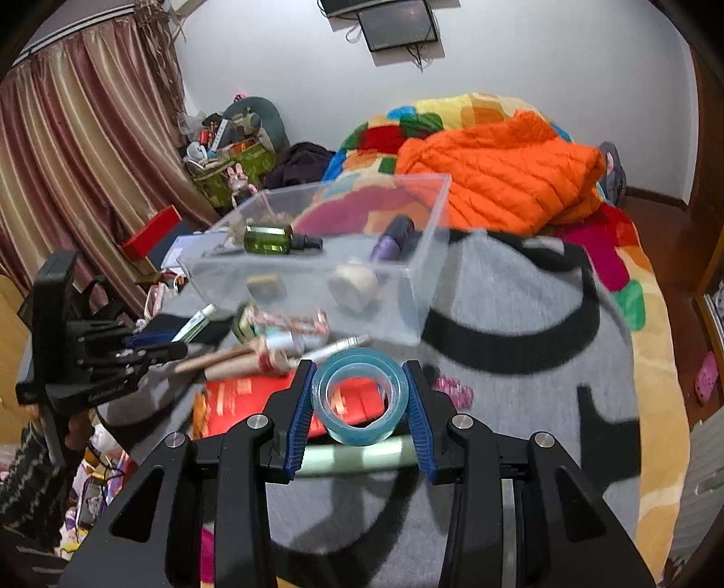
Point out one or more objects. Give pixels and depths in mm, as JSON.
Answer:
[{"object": "green bottle", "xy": [272, 239], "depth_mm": 318}, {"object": "tape roll", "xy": [360, 397], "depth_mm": 165}, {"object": "bin", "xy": [407, 299], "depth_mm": 170}]

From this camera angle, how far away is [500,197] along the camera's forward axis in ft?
1.340

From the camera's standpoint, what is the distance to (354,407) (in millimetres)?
160

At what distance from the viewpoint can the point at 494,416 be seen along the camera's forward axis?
0.472ft

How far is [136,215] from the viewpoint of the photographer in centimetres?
134.9

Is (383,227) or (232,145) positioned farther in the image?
(232,145)

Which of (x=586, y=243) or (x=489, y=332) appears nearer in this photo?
(x=489, y=332)

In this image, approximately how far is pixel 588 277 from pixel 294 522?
11.15 inches

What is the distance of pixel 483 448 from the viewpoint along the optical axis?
0.063 metres

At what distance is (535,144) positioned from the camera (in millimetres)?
463

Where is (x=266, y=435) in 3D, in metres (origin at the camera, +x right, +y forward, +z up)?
(-0.026, 0.071, -0.039)

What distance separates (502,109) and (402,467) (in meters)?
0.936

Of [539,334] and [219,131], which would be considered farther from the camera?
[219,131]

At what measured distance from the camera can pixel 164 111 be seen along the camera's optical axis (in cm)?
136.4

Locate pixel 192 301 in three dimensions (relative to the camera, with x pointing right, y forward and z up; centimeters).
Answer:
(-21.7, 32.6, -0.2)

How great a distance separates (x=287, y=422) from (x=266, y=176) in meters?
1.157

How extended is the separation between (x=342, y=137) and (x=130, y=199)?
1.474 meters

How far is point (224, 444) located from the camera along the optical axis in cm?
6.5
